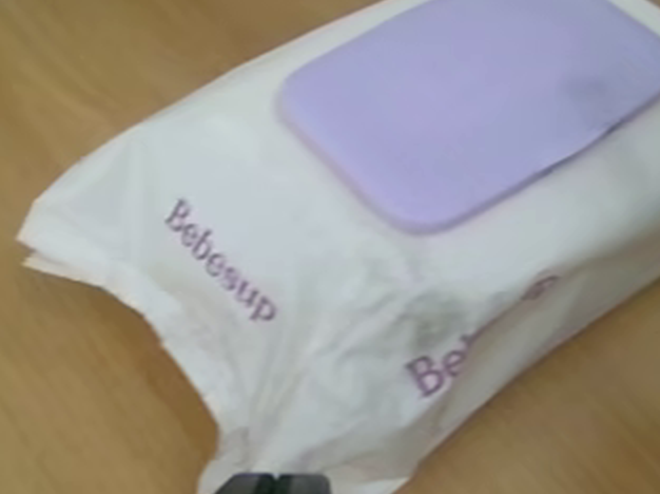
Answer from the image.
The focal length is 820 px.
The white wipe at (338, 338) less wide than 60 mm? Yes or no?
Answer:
No.
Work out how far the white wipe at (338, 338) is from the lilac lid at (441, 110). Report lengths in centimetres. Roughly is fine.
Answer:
7 cm.
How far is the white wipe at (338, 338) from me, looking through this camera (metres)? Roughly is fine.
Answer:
0.20 m.
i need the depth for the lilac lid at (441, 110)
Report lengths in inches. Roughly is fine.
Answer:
9 in.
